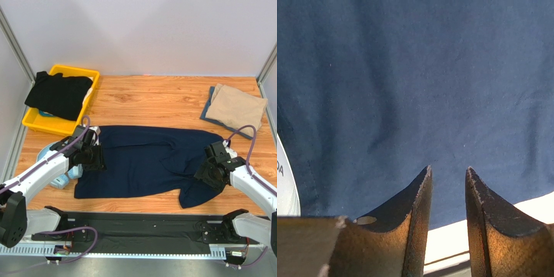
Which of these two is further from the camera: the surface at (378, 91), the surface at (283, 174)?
The surface at (378, 91)
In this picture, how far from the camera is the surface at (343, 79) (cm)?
Approx. 16.6 cm
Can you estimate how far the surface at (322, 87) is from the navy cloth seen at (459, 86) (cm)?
Approx. 9.2 cm
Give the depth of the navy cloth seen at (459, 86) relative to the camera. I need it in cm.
Approx. 18.3 cm
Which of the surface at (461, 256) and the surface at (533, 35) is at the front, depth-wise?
The surface at (533, 35)
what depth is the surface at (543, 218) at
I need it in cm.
Approx. 27.6 cm
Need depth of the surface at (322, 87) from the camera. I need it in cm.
Approx. 16.5 cm
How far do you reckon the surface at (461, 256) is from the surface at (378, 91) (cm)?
Approx. 20.5 cm
